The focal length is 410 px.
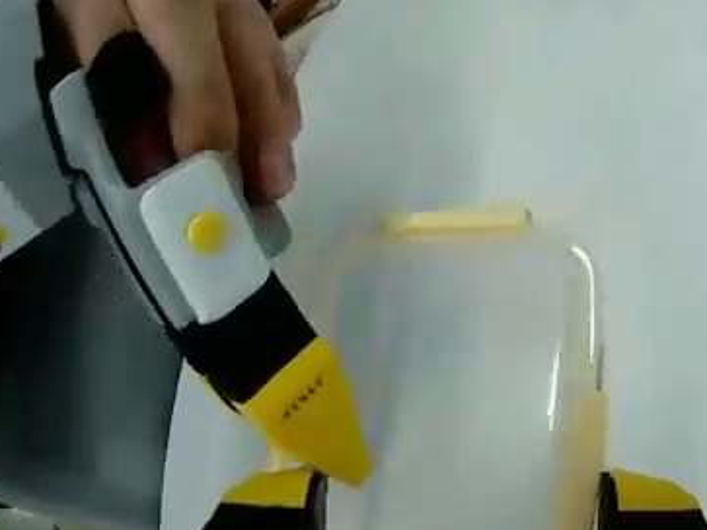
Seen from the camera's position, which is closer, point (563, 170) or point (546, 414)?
point (546, 414)

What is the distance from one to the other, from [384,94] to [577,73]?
0.155m

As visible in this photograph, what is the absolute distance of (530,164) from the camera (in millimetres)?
220

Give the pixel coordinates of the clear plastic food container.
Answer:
(454,439)

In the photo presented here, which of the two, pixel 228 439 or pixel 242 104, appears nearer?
pixel 242 104

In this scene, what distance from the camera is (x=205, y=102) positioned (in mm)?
81

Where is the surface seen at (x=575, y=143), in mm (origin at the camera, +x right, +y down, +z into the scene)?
(127, -74, 209)

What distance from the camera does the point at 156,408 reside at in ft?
1.040

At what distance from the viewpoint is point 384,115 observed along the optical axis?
1.008 ft

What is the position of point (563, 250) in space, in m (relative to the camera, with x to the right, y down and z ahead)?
(0.106, -0.008, 0.189)

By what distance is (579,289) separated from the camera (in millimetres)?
178

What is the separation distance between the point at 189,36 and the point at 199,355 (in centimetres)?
7.1

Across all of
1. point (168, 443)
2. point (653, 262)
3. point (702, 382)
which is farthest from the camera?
point (168, 443)

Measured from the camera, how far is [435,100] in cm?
28.6

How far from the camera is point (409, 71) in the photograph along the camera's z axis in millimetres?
318

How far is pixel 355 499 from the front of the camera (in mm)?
198

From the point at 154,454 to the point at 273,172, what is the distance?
0.310 metres

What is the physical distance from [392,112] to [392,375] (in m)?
0.199
